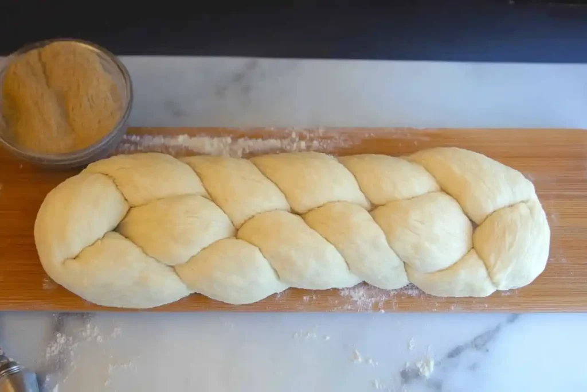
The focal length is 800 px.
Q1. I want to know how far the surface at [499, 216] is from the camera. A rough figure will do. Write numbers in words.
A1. five hundred seventy-six millimetres

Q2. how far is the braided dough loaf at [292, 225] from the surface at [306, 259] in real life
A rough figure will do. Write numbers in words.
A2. twenty-six millimetres

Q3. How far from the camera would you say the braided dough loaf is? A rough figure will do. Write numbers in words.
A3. five hundred sixty-one millimetres

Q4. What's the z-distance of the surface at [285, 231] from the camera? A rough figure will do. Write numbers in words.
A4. five hundred fifty-eight millimetres

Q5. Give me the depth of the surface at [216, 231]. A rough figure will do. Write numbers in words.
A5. five hundred sixty-one millimetres

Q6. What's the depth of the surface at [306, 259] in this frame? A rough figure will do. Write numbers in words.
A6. five hundred sixty millimetres

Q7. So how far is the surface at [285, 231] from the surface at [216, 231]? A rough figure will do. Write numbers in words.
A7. forty-eight millimetres

